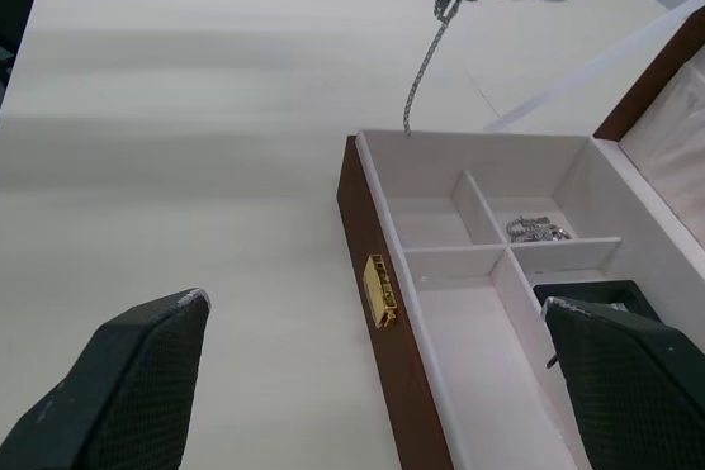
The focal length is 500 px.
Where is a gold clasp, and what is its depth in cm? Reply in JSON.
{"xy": [375, 278], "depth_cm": 23.9}
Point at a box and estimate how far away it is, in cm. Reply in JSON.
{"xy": [474, 331], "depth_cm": 27.3}
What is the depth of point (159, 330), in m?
0.076
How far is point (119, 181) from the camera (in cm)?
31.9
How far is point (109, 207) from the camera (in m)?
0.303
